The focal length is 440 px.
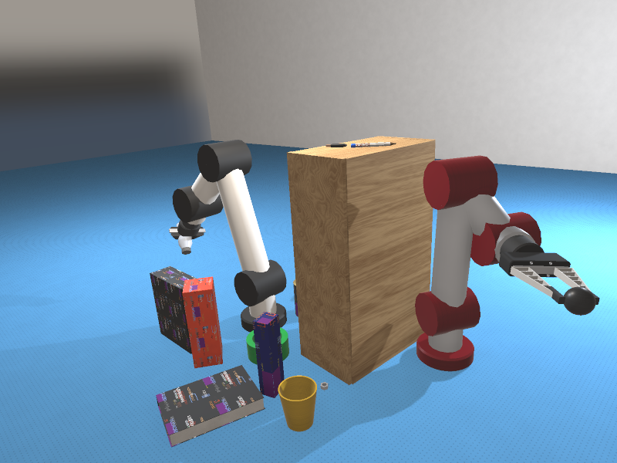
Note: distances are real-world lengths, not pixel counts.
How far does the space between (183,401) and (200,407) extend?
46 mm

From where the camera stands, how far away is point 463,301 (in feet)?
3.269

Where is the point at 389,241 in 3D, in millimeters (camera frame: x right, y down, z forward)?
(182, 23, 974)

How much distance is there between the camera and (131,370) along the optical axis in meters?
1.088

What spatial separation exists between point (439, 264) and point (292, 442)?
480 mm

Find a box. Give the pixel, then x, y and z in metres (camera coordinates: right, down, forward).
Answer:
(203, 322), at (-0.253, 0.218, 1.049)

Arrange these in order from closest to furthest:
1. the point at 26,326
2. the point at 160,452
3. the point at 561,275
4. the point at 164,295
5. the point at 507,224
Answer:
the point at 561,275
the point at 160,452
the point at 507,224
the point at 164,295
the point at 26,326

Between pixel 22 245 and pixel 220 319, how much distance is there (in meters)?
1.359

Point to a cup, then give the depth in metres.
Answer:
(299, 409), 0.839 metres

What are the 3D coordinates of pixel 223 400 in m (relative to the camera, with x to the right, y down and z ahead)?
(-0.180, 0.356, 0.922)

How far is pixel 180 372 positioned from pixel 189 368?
0.022 m

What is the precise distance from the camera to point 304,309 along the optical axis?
3.449 feet

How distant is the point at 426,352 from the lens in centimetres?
103.5

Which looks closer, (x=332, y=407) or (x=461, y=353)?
(x=332, y=407)

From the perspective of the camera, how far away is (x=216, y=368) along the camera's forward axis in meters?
1.078

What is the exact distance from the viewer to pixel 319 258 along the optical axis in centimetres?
95.6

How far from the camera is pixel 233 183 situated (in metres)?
1.167

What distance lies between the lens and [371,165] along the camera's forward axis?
880mm

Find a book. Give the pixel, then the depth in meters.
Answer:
[208, 404], 0.911 meters

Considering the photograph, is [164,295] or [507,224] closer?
[507,224]
